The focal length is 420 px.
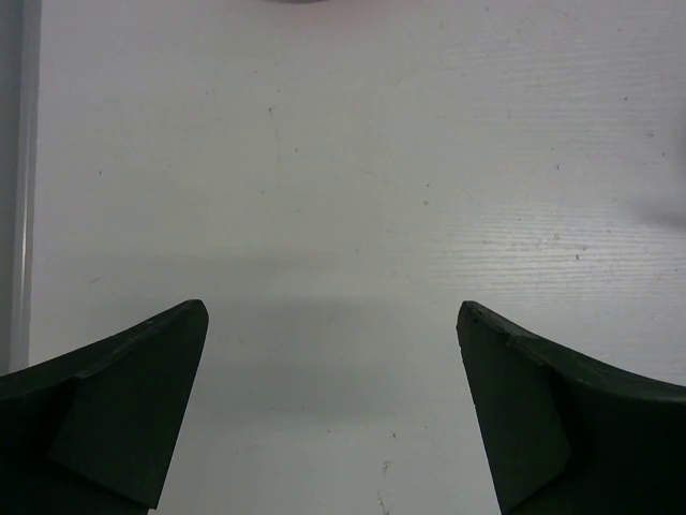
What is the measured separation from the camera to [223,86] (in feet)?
0.958

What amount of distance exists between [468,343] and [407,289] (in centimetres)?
13.6

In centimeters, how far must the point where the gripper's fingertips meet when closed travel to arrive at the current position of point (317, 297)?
13.1

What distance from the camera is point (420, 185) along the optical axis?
0.274 meters

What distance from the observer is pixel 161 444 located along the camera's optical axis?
0.116m

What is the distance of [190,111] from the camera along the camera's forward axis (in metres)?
0.294

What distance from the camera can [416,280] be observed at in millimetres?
272

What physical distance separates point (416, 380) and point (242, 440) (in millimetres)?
124

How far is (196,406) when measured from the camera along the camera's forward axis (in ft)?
0.940

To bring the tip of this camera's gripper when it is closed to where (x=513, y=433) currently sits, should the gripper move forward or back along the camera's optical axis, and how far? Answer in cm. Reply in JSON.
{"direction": "back", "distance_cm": 4.8}

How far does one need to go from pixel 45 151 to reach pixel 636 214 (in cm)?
41.0

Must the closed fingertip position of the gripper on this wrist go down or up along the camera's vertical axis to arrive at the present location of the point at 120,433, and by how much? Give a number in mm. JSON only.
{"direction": "down", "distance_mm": 23}

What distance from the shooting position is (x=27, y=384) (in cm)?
7.7

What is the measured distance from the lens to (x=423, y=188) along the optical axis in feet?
0.899

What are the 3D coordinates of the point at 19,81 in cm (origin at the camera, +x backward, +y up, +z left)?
(-31.7, 13.9, 24.9)

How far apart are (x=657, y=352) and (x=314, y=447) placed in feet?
0.733

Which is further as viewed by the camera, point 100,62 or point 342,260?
point 100,62

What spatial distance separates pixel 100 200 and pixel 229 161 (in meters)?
0.101

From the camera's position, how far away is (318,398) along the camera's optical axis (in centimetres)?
27.7

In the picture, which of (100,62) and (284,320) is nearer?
(284,320)

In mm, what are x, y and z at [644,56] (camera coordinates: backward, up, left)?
(-261, 130, -188)

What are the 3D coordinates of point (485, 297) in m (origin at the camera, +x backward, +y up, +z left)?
(-0.267, -0.022, -0.089)

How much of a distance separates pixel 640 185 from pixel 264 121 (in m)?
0.247

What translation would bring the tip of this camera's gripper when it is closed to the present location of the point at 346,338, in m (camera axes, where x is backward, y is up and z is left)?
(-0.127, -0.033, -0.006)

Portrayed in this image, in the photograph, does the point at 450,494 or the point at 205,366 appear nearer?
the point at 450,494
